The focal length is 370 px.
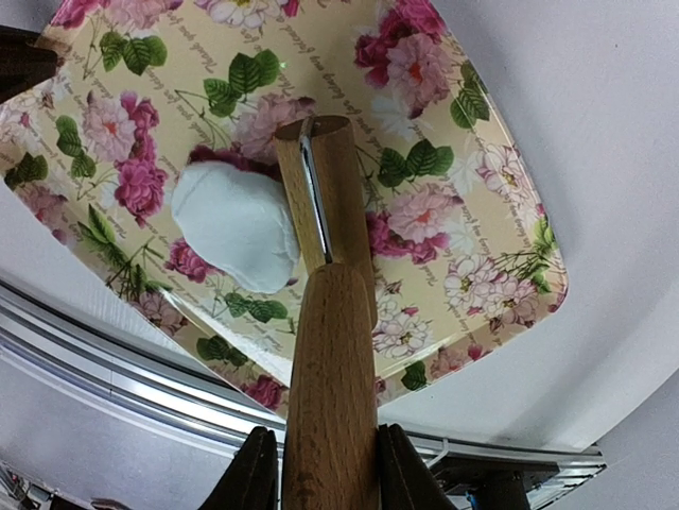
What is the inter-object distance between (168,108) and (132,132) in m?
0.02

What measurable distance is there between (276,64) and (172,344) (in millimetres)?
190

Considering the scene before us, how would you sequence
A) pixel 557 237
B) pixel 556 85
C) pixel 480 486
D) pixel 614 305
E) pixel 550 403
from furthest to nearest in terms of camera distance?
pixel 480 486, pixel 550 403, pixel 614 305, pixel 557 237, pixel 556 85

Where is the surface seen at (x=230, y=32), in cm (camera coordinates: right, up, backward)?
(-4.2, 9.4, -13.0)

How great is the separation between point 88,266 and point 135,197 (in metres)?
0.05

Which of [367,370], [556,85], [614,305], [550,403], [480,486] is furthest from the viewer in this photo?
[480,486]

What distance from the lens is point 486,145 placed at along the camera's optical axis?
0.16 metres

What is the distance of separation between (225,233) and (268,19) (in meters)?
0.10

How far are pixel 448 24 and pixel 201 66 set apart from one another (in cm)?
10.9

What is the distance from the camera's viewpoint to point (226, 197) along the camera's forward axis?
15.5cm

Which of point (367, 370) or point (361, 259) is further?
point (361, 259)

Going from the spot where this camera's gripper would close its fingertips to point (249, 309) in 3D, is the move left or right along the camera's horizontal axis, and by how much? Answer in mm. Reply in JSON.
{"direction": "left", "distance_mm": 50}

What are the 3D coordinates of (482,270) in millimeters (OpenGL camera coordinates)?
(86, -8, -198)

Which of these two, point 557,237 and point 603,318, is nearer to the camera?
point 557,237

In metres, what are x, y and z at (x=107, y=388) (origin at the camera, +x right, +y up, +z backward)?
(-0.180, -0.106, -0.244)

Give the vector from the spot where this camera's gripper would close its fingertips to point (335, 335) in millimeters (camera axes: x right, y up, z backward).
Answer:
(-1, 28, -11)

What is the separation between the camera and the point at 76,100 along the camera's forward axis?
0.14 m

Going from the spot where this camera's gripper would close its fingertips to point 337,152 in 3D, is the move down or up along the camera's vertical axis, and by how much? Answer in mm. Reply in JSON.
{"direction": "up", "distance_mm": 89}

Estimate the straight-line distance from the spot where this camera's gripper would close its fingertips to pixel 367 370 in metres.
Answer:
0.02

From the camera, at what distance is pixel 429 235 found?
0.605 ft

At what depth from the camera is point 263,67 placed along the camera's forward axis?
0.457 ft

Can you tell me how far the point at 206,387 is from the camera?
0.796 feet

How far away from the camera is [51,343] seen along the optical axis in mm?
220

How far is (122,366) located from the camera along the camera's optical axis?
0.23 metres

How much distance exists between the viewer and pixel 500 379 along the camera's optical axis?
0.26 meters

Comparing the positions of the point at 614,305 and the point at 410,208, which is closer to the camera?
the point at 410,208

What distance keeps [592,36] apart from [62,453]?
62.3 cm
